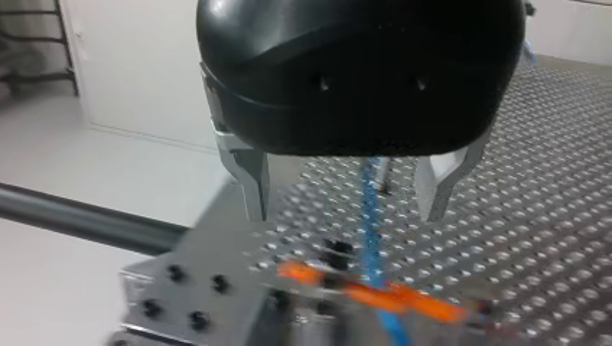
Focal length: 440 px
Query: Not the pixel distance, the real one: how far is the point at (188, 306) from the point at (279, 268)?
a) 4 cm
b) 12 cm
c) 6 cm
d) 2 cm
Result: c
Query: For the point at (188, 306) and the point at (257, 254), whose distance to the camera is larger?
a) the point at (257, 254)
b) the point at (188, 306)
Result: a
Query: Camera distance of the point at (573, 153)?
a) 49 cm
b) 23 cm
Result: a
